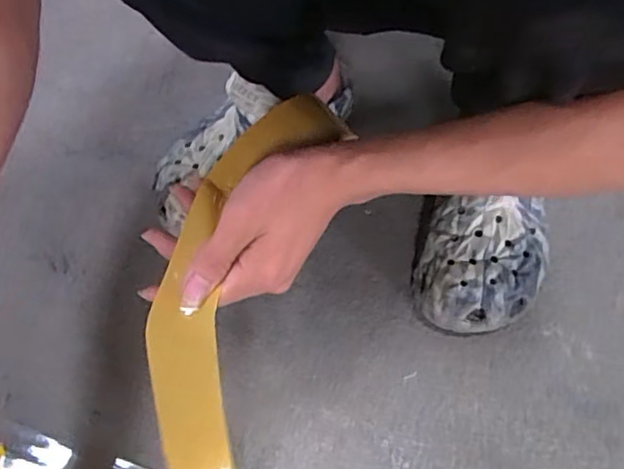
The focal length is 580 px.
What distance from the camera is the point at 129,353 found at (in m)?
0.493

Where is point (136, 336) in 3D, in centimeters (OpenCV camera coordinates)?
(-15.3, 8.9, 50.1)

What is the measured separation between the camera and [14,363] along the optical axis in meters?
0.473

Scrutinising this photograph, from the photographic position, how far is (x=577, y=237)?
0.578 m

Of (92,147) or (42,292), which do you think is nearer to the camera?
(42,292)

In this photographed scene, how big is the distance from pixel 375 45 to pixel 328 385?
42.8 centimetres

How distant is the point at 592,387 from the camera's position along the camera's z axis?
1.619 feet

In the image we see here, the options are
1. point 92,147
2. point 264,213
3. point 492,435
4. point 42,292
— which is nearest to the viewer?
point 264,213

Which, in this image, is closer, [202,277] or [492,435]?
[202,277]

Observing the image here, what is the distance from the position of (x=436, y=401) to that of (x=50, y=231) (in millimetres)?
385

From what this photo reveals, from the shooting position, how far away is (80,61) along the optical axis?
66.8 cm

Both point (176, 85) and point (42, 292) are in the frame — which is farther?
point (176, 85)

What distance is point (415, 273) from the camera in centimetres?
53.7

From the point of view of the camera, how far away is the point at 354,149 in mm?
351

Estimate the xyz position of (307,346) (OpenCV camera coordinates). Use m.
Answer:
(-0.004, 0.096, 0.499)

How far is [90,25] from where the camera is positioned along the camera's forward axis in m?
0.691

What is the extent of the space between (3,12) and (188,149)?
22.4 centimetres

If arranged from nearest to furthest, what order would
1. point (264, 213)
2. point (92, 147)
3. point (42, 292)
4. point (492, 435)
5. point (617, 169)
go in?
point (617, 169)
point (264, 213)
point (492, 435)
point (42, 292)
point (92, 147)

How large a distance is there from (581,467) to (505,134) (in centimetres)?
28.9

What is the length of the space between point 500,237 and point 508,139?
0.200 meters

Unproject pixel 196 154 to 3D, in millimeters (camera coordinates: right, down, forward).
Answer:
(-109, -76, 544)

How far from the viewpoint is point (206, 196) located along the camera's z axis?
39.4cm

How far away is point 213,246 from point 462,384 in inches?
10.20
